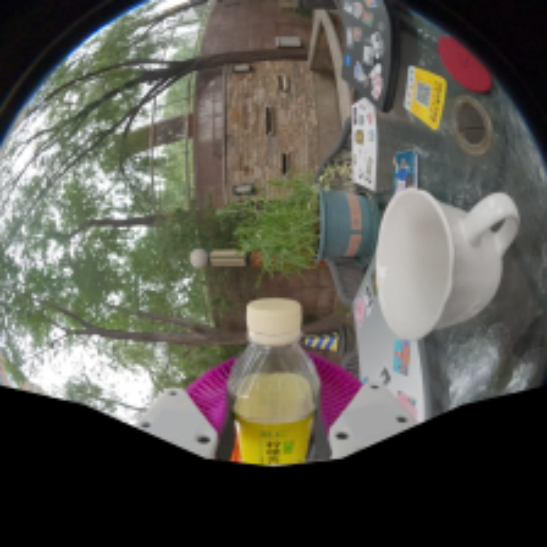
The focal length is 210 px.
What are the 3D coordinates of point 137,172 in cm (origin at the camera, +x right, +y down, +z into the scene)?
(-245.7, -180.1, 292.0)

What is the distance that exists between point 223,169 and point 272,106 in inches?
50.78

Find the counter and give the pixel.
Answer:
[457, 362]

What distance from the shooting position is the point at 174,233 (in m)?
2.961

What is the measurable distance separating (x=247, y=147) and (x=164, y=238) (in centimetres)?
188.0

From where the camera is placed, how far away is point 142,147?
278.9cm

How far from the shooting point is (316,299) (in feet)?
11.212

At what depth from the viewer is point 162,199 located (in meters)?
3.111

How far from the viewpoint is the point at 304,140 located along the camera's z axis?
268.9cm

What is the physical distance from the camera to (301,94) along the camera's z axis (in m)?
2.370

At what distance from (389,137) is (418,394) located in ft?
1.388

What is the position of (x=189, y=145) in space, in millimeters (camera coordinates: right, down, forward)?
(-1393, -2072, 2820)

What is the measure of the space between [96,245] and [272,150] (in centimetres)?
336.4

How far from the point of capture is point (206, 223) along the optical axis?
9.439ft

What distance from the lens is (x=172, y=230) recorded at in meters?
2.962
